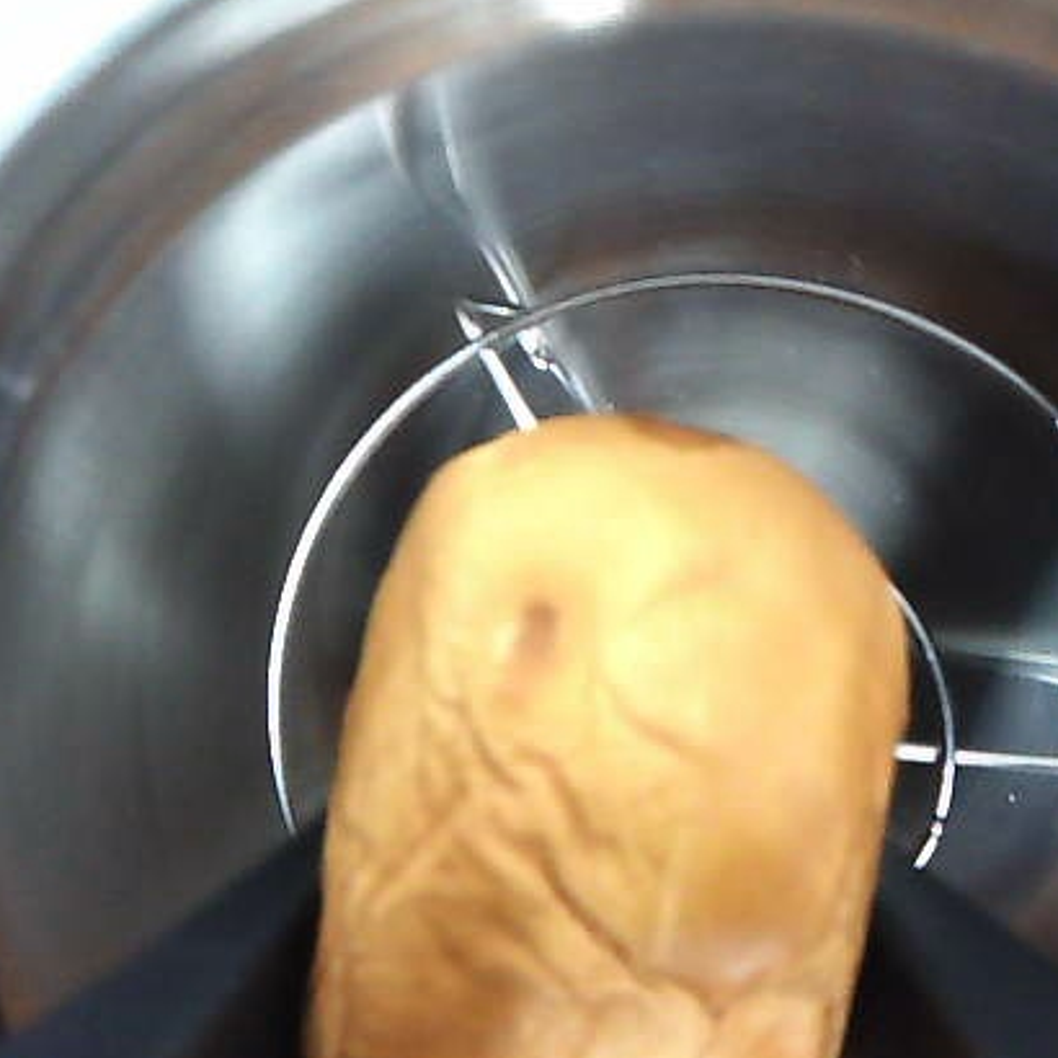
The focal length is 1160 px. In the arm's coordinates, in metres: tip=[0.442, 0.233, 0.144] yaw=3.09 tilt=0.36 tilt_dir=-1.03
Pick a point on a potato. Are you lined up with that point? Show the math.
Potato: at (610, 803)
Going straight down, the gripper lands at: (584, 835)
Gap right in the picture ≈ 0.010 m
Gap up in the picture ≈ 0.016 m
Picture right, in the arm's axes = (cos(yaw), sin(yaw)) = (cos(3.09), sin(3.09)) = (-0.999, 0.052)
Picture up, in the arm's axes = (-sin(yaw), cos(yaw)) = (-0.052, -0.999)
Move = gap right * picture right + gap up * picture up = 0.010 * (-0.999, 0.052) + 0.016 * (-0.052, -0.999) = (-0.011, -0.015) m
New position = tip + move = (0.442, 0.233) + (-0.011, -0.015) = (0.431, 0.218) m
Distance to move = sqrt((-0.011)^2 + (-0.015)^2) = 0.019 m
Lined up (within 0.02 m)? 0.019 < 0.02, so yes
